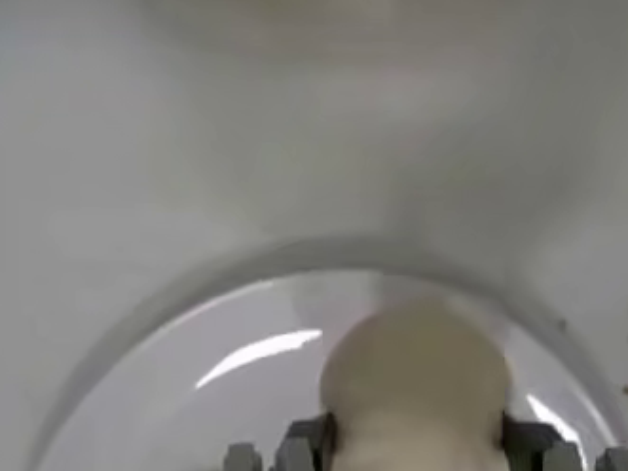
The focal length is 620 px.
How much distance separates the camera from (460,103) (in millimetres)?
357

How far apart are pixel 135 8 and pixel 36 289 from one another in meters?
0.163

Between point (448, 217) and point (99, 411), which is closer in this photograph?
point (99, 411)

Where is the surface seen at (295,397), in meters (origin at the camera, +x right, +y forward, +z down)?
(-0.009, 0.322, 0.085)

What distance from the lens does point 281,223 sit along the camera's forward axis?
0.345 m

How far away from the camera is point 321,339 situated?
322mm

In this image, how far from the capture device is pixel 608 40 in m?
0.364

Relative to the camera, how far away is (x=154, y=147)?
1.161 ft

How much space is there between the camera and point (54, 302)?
33.9cm

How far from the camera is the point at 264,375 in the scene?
32.1 cm

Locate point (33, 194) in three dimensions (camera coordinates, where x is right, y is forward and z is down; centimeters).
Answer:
(-14.6, 34.9, -2.1)

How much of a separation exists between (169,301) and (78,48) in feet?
0.485

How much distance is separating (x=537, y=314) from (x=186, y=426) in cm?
19.7

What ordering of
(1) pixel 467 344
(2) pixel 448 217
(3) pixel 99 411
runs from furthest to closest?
(2) pixel 448 217, (3) pixel 99 411, (1) pixel 467 344

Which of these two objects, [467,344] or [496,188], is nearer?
[467,344]

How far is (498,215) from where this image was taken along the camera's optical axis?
0.345 meters

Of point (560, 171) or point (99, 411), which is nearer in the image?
point (99, 411)

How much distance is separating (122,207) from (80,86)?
2.80 inches

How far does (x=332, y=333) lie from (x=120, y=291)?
114 millimetres

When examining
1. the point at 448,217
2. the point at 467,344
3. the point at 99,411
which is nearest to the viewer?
the point at 467,344

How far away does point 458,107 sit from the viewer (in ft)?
1.169

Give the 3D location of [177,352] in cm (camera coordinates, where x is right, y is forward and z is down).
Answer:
(-6.7, 31.4, 5.8)

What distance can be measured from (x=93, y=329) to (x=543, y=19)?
0.309 meters
